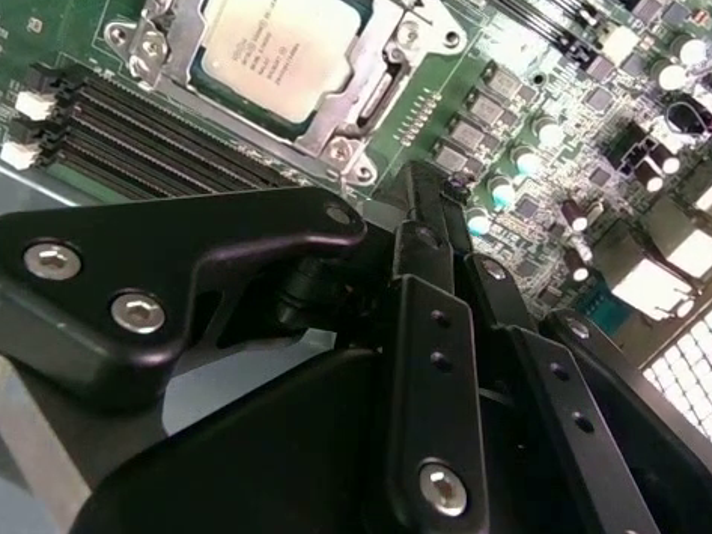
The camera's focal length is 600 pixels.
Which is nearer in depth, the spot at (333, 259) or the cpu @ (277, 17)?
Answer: the spot at (333, 259)
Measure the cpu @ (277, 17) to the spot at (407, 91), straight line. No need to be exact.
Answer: 5 centimeters
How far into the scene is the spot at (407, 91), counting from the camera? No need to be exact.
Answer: 20 centimeters
